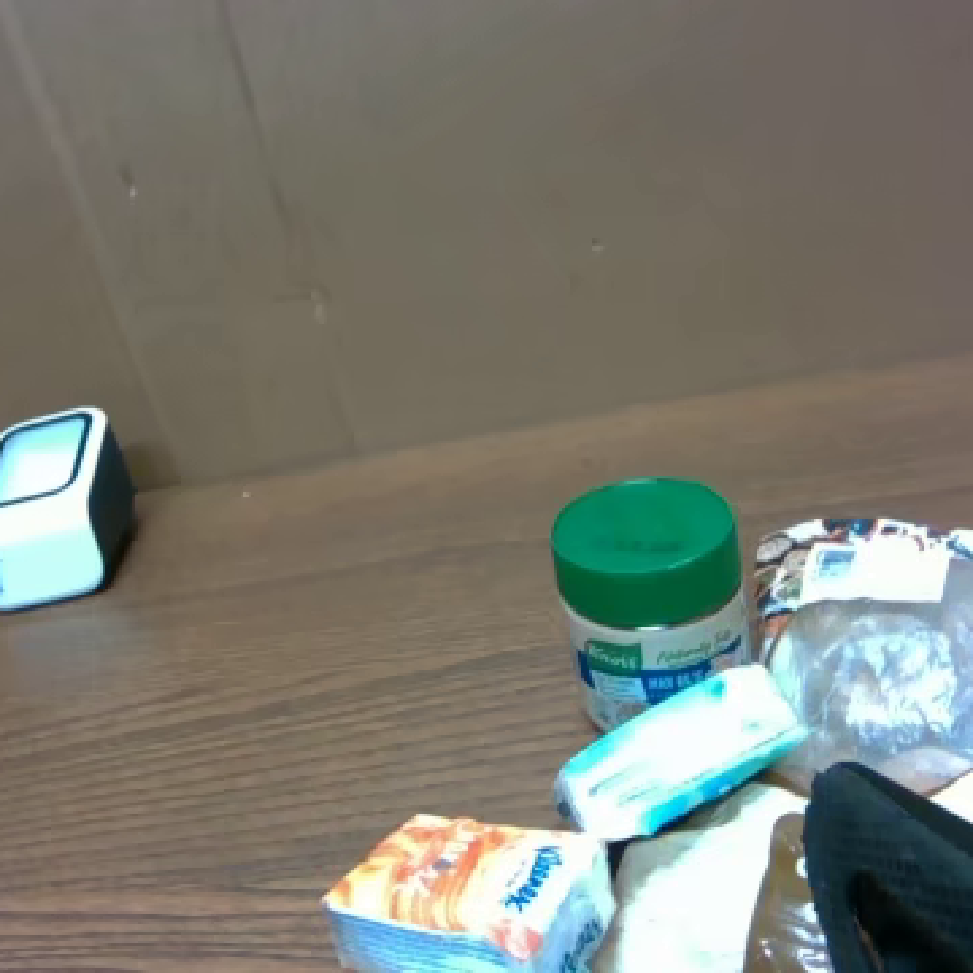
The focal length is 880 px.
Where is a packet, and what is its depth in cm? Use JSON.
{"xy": [471, 895], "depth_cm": 24.3}
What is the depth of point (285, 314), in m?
0.619
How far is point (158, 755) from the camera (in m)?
0.401
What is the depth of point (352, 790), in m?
0.350
